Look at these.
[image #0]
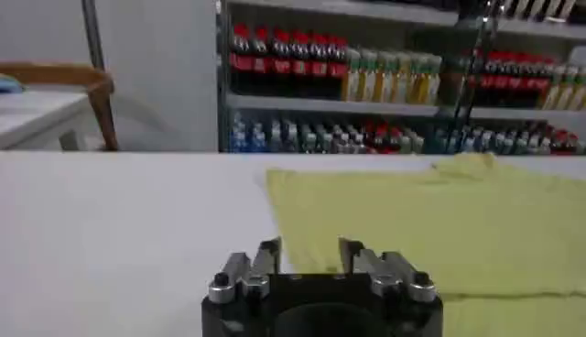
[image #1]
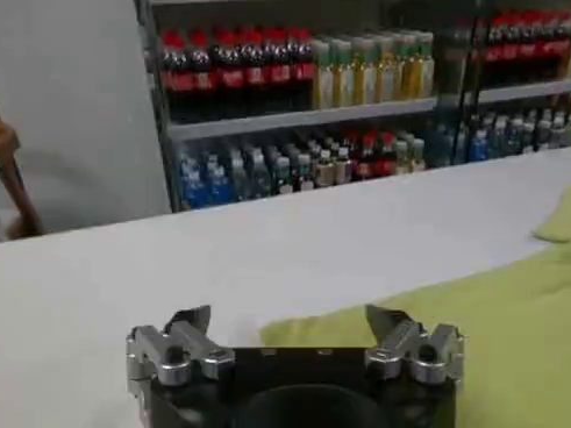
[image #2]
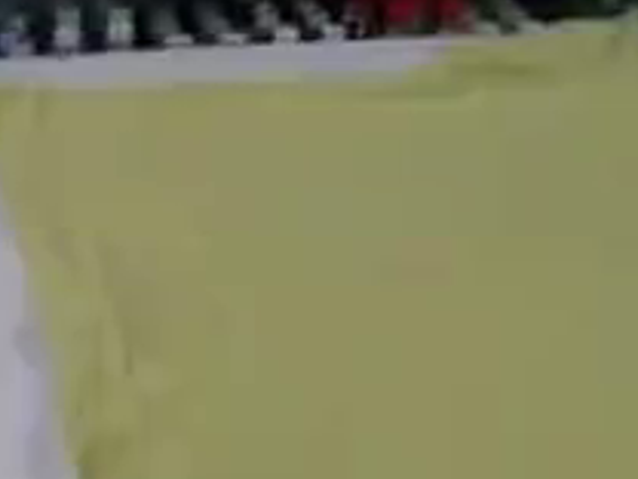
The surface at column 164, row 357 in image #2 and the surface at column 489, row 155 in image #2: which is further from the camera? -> surface at column 489, row 155 in image #2
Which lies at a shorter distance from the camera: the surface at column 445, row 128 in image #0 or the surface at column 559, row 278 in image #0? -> surface at column 559, row 278 in image #0
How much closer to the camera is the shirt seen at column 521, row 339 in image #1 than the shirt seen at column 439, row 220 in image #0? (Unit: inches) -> 3.5
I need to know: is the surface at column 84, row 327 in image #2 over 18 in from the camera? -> No
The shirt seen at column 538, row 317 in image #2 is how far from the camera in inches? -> 15.0
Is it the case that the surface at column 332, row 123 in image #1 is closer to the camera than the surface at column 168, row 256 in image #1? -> No
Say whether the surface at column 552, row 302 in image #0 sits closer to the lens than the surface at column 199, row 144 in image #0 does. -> Yes
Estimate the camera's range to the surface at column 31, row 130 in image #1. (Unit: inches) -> 59.1
